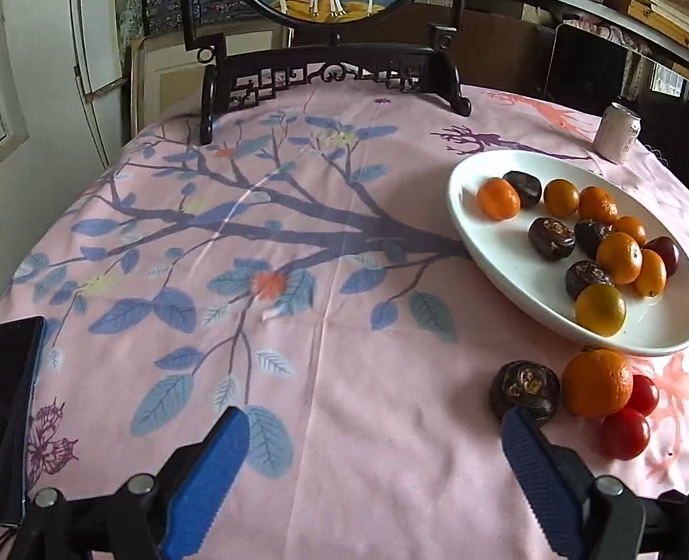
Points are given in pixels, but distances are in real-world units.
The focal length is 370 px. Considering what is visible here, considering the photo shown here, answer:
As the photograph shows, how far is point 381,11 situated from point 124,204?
0.42 m

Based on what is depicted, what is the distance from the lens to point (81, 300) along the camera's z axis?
0.24 m

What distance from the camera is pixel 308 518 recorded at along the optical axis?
14.4 centimetres

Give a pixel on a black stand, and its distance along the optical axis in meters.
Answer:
(332, 74), 0.483 meters

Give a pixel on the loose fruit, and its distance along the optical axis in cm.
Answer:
[596, 383], 15.6 cm

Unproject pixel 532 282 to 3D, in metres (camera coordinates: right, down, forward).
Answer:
(0.136, 0.000, 0.243)

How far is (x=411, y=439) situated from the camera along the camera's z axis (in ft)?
0.57

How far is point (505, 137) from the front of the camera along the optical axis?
44.7 centimetres

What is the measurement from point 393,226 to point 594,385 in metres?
0.19

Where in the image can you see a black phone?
[2, 419]

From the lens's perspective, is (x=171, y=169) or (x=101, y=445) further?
(x=171, y=169)

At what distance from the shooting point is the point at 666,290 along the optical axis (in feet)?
0.78

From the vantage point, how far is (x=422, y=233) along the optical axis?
28.4cm

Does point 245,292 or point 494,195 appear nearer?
point 245,292

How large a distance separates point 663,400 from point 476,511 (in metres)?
0.17

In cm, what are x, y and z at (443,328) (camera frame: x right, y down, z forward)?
(6.1, 3.0, 22.3)

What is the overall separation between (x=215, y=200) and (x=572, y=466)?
0.33m

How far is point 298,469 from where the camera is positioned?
161mm

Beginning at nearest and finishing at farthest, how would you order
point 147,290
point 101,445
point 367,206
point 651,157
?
point 101,445 → point 147,290 → point 367,206 → point 651,157

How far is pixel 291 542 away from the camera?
0.442 ft
